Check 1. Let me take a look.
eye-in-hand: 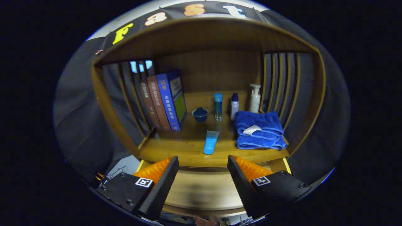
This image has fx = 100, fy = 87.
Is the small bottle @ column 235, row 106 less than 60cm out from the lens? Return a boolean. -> true
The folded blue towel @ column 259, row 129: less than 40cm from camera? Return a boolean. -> true
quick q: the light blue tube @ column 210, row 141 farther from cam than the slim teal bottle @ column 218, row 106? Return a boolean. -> false
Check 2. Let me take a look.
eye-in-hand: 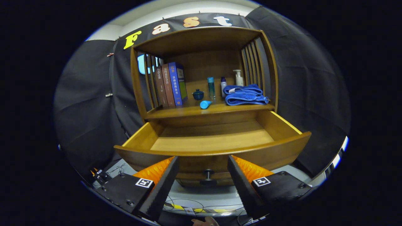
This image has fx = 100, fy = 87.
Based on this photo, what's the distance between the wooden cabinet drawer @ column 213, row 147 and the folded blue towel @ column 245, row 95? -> 25.6cm
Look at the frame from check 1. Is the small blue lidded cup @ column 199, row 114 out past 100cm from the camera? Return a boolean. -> false
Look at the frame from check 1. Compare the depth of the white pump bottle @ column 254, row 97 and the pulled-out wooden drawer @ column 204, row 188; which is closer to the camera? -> the pulled-out wooden drawer
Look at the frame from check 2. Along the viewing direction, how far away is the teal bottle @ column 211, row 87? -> 55.9cm
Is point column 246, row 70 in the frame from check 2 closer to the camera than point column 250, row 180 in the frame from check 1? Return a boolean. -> false
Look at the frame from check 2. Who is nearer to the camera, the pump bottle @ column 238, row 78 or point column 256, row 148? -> point column 256, row 148
